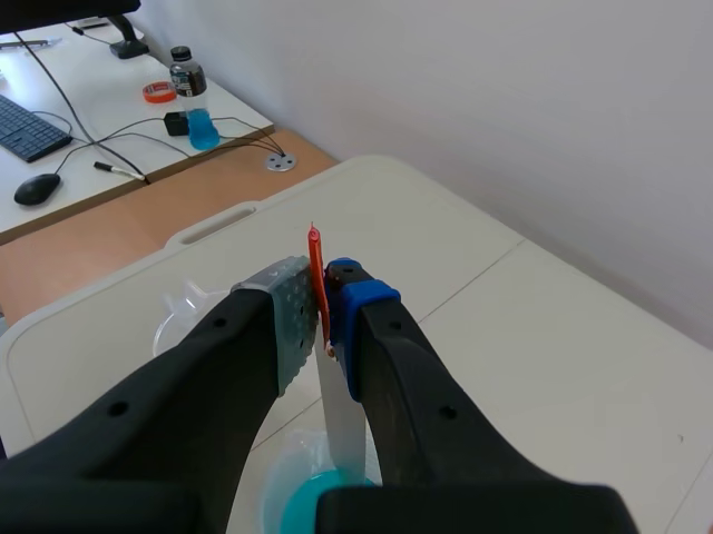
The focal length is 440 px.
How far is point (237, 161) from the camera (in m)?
1.019
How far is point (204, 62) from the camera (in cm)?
128.3
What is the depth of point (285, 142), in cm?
107.3
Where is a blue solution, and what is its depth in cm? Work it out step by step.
Position in the image: (204, 136)
Edge pixels: (193, 109), (208, 148)
Size in the image = √((208 - 193)² + (148 - 109)²) = 42 px
Actual size ≈ 9.3 cm
Depth = focal length · actual size / size in the image = 440 · 9.3 / 42 = 97.4 cm
